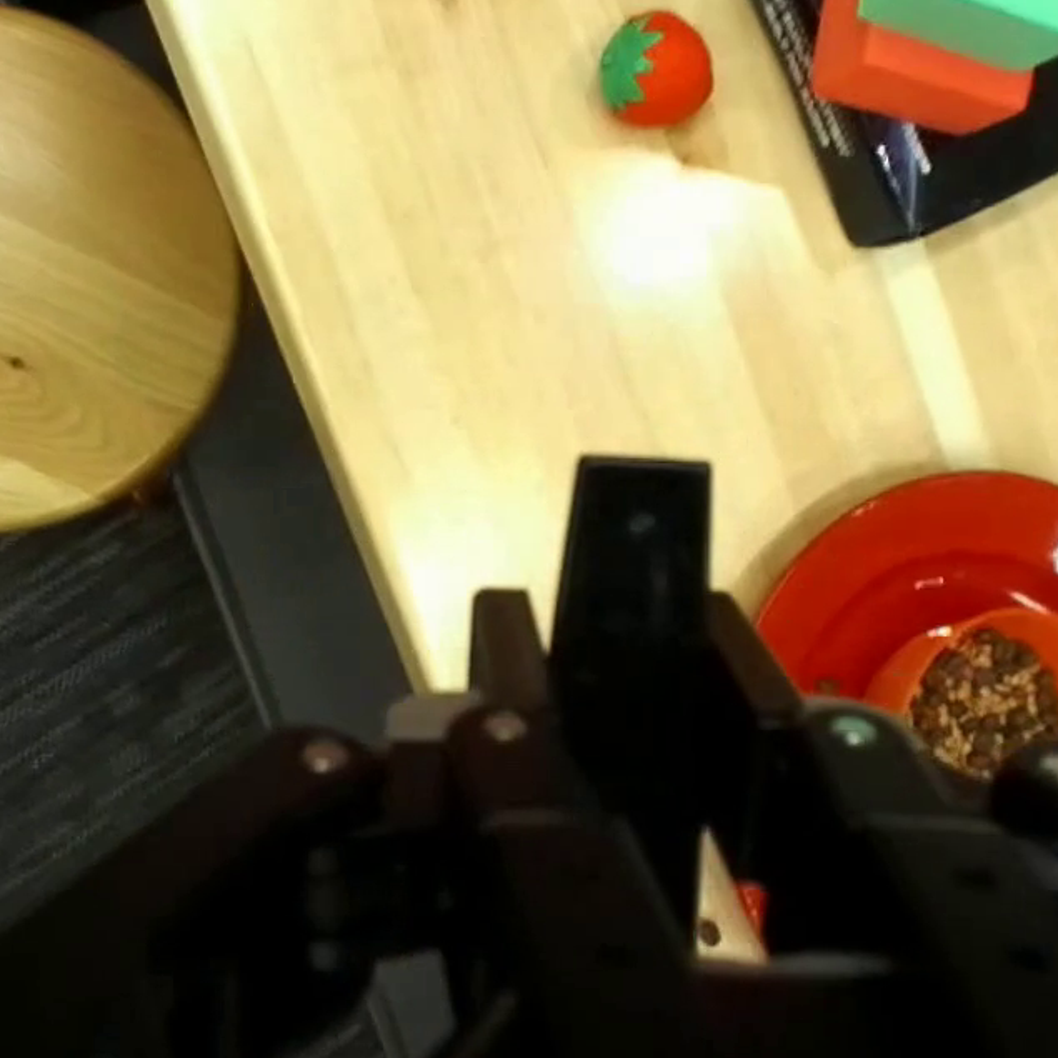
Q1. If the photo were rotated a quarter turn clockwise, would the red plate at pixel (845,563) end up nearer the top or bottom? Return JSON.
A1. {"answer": "bottom"}

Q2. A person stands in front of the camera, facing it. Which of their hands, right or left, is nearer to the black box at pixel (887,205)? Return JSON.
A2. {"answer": "left"}

